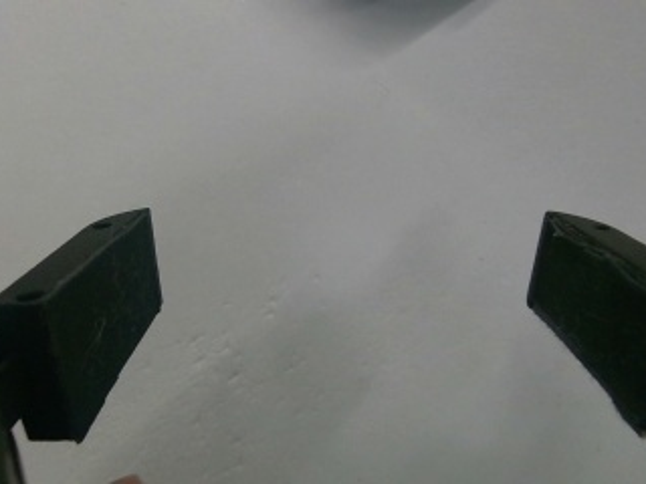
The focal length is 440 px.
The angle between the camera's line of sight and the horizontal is 63°.
